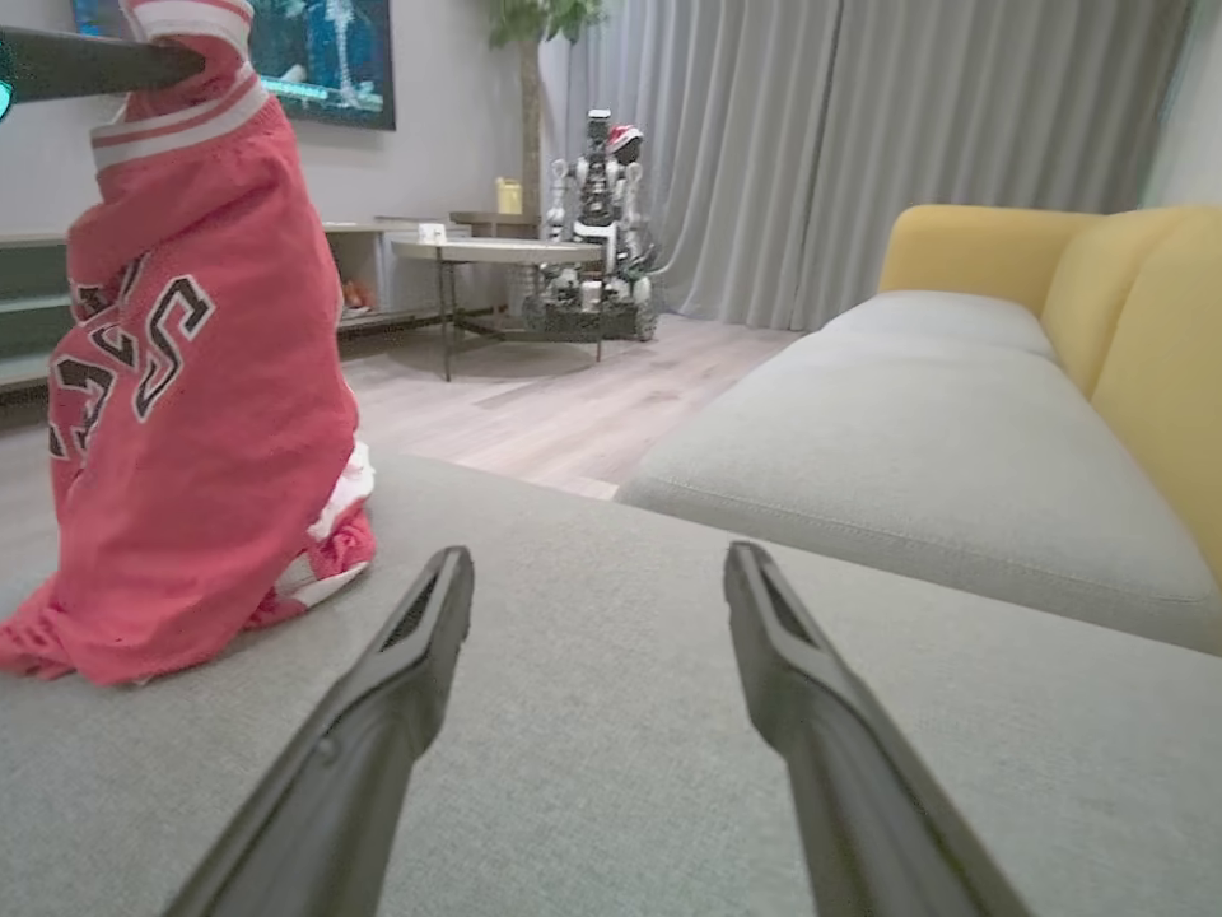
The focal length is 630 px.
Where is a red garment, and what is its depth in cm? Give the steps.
Pixel: (205, 420)
Edges: (156, 676), (284, 114)
Apparent size = sqrt((284 - 156)^2 + (676 - 114)^2) = 576 px
True size ≈ 27.3 cm
Distance from the camera = focal length * true size / apparent size = 630 * 27.3 / 576 = 29.9 cm
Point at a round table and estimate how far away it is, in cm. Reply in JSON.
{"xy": [486, 250], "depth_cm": 210.2}
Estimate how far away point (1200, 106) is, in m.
2.054
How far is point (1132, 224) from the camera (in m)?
1.424
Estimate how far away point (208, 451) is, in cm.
29.0
